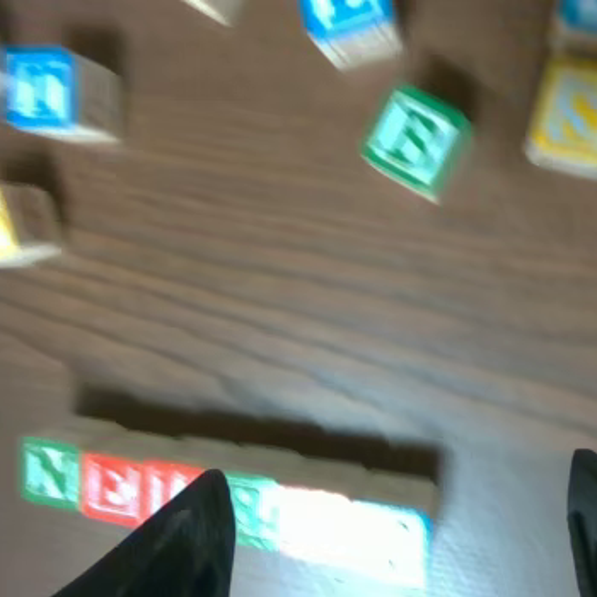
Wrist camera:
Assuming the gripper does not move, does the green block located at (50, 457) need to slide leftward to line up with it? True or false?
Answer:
false
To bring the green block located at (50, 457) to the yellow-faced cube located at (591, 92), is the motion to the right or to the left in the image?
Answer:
right
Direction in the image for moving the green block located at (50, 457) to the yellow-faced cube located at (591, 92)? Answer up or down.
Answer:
up
